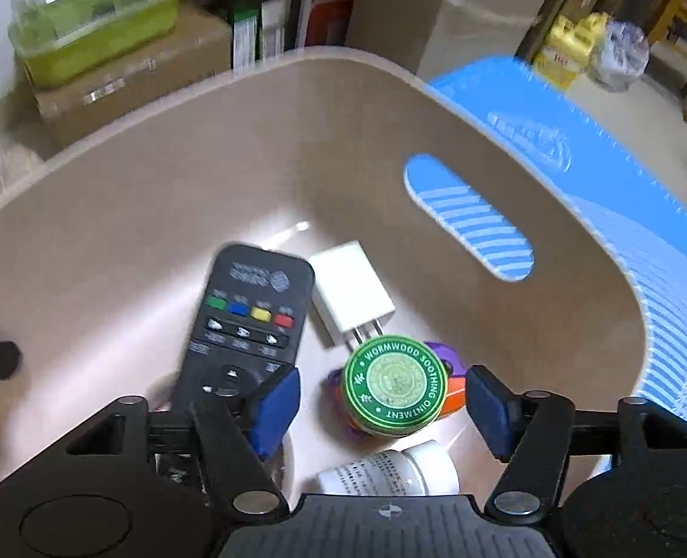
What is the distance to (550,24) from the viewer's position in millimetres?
1003

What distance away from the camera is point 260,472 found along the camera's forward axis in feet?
0.223

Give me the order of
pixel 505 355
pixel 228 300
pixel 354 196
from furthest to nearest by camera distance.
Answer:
1. pixel 354 196
2. pixel 505 355
3. pixel 228 300

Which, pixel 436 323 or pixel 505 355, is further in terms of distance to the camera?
pixel 436 323

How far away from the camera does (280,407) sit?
0.373ft

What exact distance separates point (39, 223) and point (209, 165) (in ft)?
0.280

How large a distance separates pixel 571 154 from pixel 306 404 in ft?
1.069

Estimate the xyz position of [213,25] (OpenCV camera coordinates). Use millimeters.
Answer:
(-271, -501, 754)

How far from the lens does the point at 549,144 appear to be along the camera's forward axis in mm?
364

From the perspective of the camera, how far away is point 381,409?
189mm

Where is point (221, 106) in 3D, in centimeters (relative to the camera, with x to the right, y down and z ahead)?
(-5.4, -7.4, 17.7)

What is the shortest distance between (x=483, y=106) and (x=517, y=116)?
3.5 centimetres

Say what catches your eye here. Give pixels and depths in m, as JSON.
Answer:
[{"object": "white charger", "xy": [350, 295], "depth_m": 0.236}, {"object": "black remote", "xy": [250, 319], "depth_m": 0.192}, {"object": "white bottle", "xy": [392, 473], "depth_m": 0.179}, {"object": "beige bin", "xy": [154, 188], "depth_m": 0.184}, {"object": "green ointment tin", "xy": [394, 383], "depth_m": 0.195}, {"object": "purple-orange toy", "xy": [451, 390], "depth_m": 0.212}]

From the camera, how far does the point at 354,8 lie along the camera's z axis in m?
0.884

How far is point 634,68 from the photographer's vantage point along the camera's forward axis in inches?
47.37

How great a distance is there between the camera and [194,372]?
0.181 metres

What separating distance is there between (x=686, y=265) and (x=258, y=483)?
1.386 feet

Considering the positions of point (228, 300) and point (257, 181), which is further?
point (257, 181)
